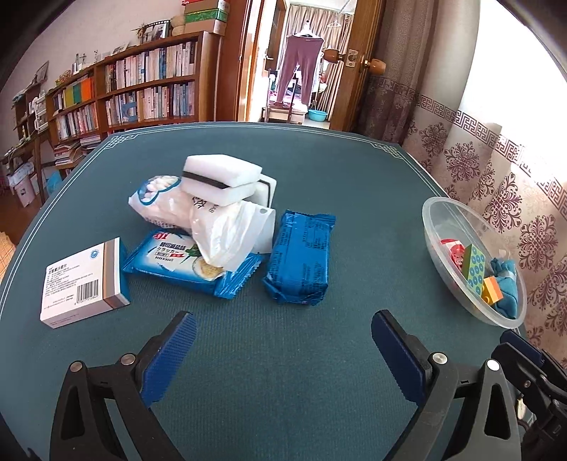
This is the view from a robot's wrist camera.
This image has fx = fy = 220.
Q: In photo terms, if a rope tied to the bowl at [432, 227] is pulled rightwards, does the bowl at [432, 227] move toward the centre or away from the centre?
A: away from the centre
Q: To close the gap between the light blue biscuit packet at [184, 262] and the dark blue packet at [301, 259] by moving only the dark blue packet at [301, 259], which way should the arm slide it in the image, right or left?
A: left
Q: If the image were rotated 180 degrees in its own plane, which side of the dark blue packet at [301, 259] would the light blue biscuit packet at [184, 262] be on, right or left?
A: right
